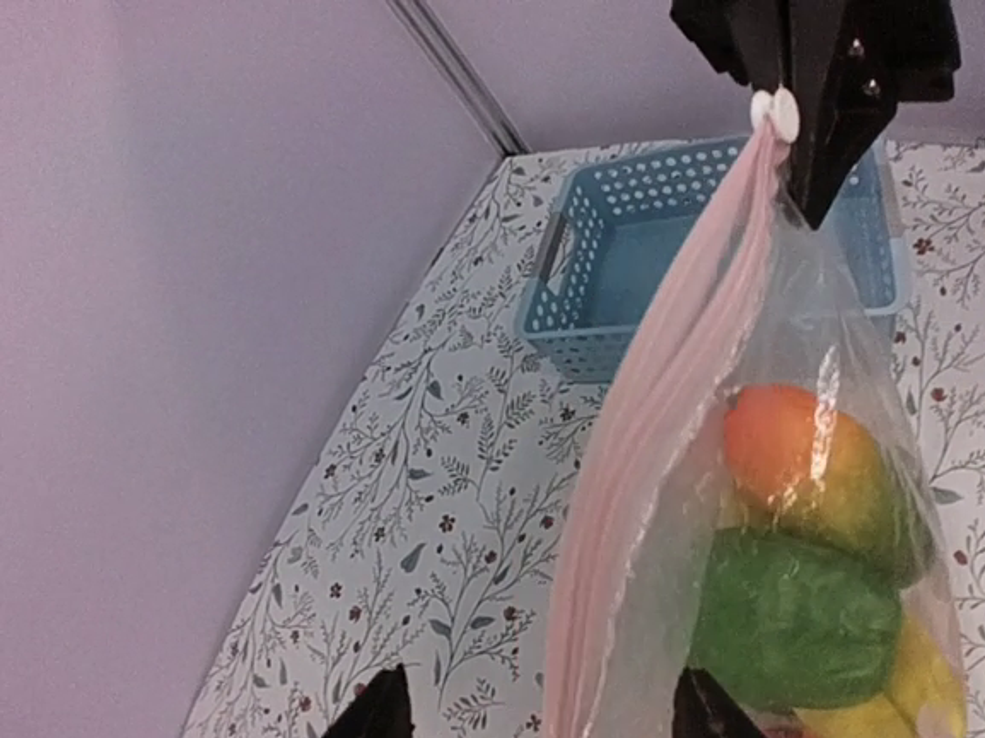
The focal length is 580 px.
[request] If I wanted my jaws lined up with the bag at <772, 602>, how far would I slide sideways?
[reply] right by 7.9 cm
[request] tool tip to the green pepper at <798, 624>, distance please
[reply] ~12.7 cm
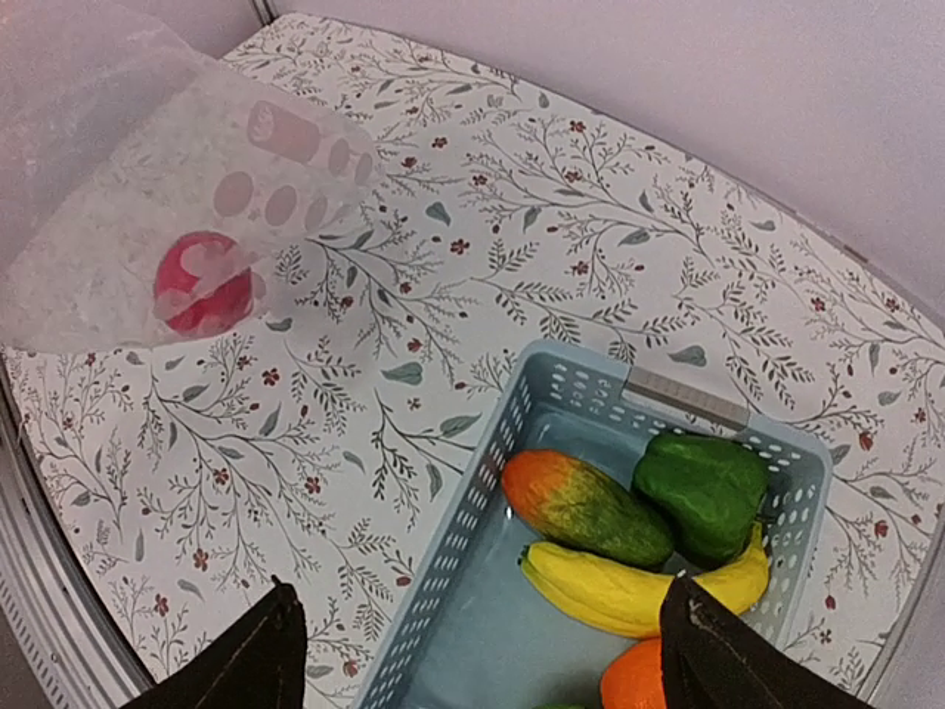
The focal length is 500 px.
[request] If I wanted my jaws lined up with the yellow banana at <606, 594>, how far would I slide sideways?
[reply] right by 7.3 cm
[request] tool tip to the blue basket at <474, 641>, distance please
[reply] ~25.6 cm
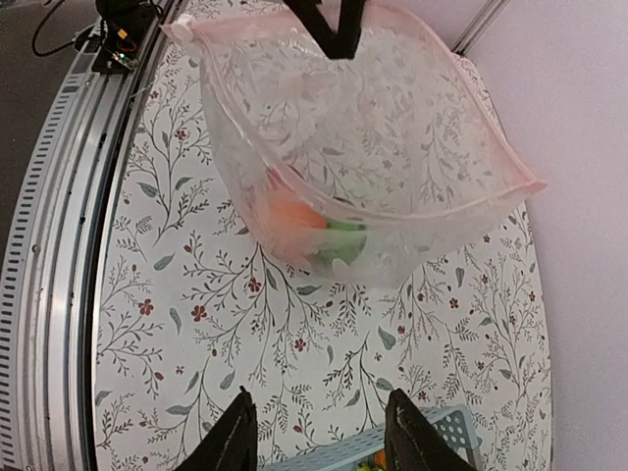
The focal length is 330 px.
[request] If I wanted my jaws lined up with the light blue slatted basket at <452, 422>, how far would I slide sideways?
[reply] right by 16.2 cm
